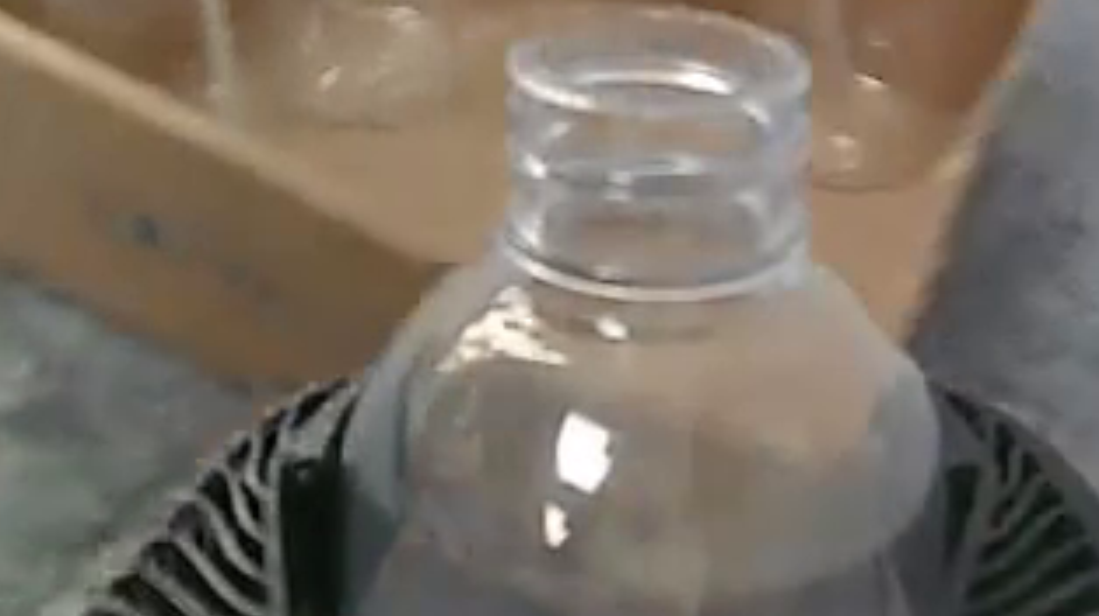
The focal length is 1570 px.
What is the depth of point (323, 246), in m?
0.231
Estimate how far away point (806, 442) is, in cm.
10.6
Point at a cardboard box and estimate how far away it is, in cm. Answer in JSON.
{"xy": [267, 250], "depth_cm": 23.7}
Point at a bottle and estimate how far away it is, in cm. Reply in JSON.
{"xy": [638, 460], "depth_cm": 10.3}
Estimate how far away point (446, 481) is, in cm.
10.6
